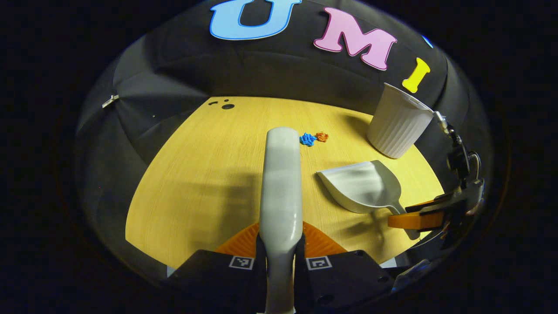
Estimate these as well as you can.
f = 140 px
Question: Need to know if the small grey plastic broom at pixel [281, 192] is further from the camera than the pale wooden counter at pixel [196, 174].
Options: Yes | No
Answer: No

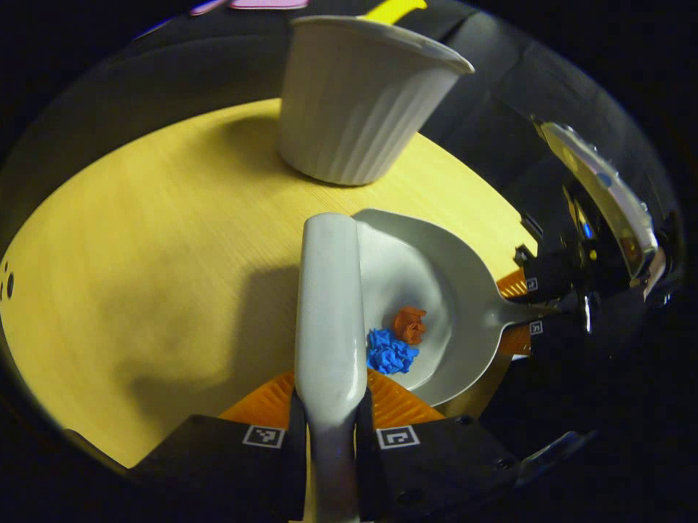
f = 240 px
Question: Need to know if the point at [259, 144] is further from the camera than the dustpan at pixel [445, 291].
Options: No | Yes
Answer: Yes

